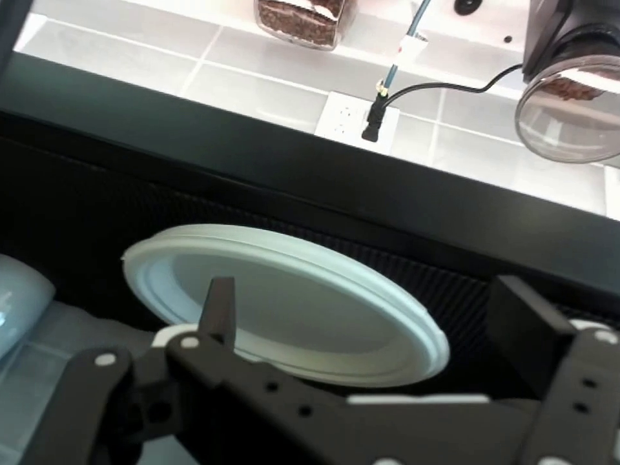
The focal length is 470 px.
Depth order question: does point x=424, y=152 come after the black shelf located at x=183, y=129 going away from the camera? yes
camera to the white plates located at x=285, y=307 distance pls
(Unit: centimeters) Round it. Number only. 32
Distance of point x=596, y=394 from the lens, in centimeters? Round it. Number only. 9
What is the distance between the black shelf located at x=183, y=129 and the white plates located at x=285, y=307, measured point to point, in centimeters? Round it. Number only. 14
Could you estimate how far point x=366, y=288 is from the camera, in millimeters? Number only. 247
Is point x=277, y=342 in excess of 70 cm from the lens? no
